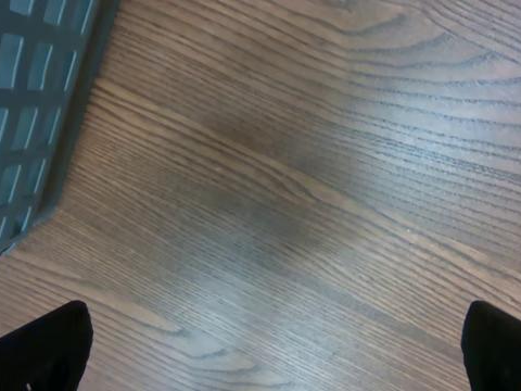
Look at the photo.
From where the fingers are now, what move reaches the grey basket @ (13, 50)? Give all three directions. In inches, please. Count right and down and forward as positive.
[-4.8, -2.4, 4.2]
